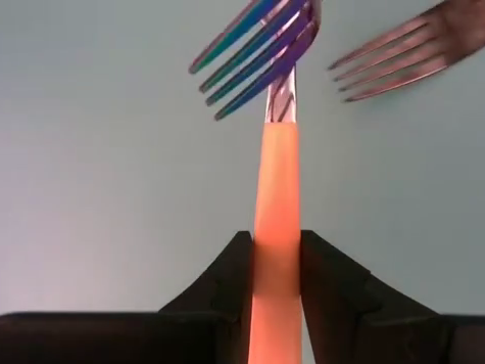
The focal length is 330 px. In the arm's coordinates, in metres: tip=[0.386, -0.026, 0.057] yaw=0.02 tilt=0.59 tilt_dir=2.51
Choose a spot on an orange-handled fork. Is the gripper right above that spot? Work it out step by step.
Orange-handled fork: pixel (276, 205)
Spot straight below the gripper: (326, 223)
Offset right in the picture ≈ 0.005 m, ignoring height (the point only appears left of the landing spot because of the viewpoint)
Offset up in the picture ≈ 0.014 m
Picture right, in the arm's axes = (cos(yaw), sin(yaw)) = (cos(0.02), sin(0.02)) = (1.000, 0.020)
Picture up, in the arm's axes = (-sin(yaw), cos(yaw)) = (-0.020, 1.000)
Move = offset right * picture right + offset up * picture up = 0.005 * (1.000, 0.020) + 0.014 * (-0.020, 1.000) = (0.005, 0.014) m
Target = tip + move = (0.386, -0.026) + (0.005, 0.014) = (0.391, -0.012) m
Distance to move = sqrt(0.005^2 + 0.014^2) = 0.015 m
Lined up (within 0.02 m)? 0.015 < 0.02, so yes
